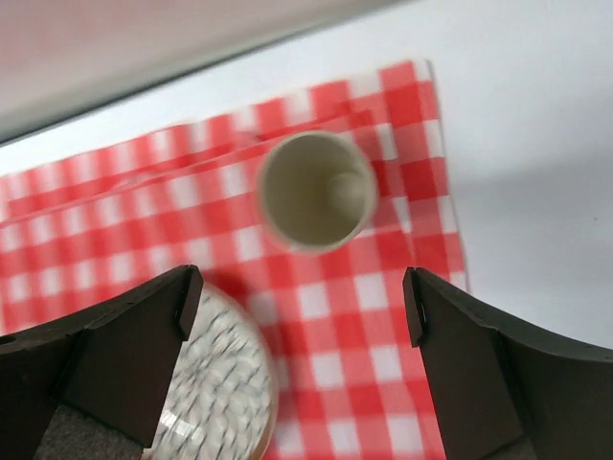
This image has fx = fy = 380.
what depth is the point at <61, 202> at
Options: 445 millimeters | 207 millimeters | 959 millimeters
445 millimeters
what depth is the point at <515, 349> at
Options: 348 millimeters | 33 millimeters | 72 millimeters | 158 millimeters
72 millimeters
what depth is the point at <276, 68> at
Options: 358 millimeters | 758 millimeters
358 millimeters
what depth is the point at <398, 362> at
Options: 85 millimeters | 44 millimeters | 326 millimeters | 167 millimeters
326 millimeters
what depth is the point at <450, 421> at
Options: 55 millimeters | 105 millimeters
105 millimeters
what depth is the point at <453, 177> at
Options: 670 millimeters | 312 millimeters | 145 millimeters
312 millimeters
